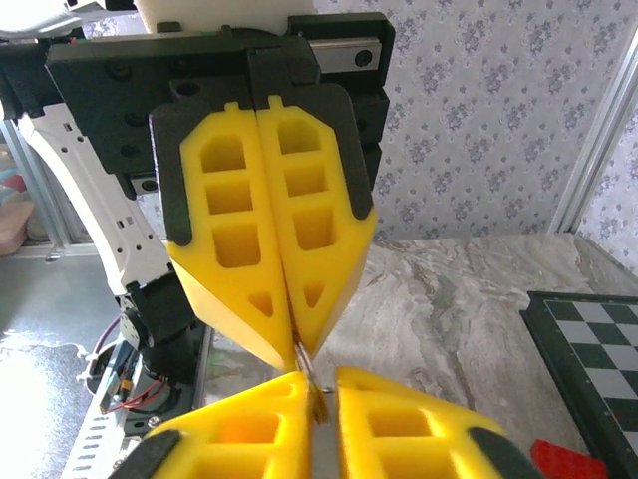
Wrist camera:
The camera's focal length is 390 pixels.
I'd like to know which is nearer the camera: point 416,222 or point 8,348.

Point 8,348

So how far away from us is point 88,72 in this picture? Roughly is fine.

About 10 centimetres

What's the camera's distance to point 217,342? Roughly is fine.

About 54 centimetres

How far away does point 182,195 sit from the point where this was shot? Roughly is fine.

About 9 centimetres

Of point 142,190 and point 420,147, which sits deeper in the scene?

Point 420,147

distance point 88,72 and point 8,348
Roughly is fine.

About 58 centimetres

